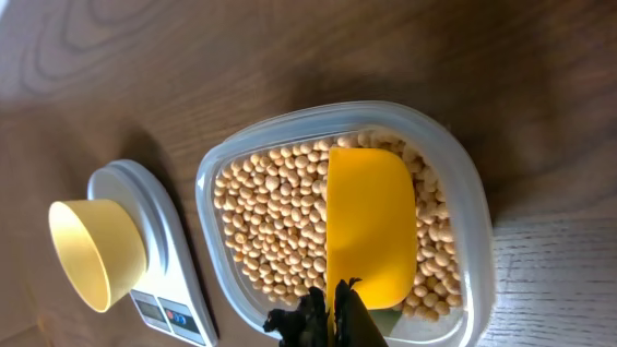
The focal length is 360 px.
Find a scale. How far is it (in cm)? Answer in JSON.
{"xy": [166, 294], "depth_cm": 39.4}
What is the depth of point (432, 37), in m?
0.18
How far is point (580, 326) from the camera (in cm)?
17.6
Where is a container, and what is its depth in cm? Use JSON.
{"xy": [428, 344], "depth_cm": 15.2}
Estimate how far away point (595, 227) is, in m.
0.16
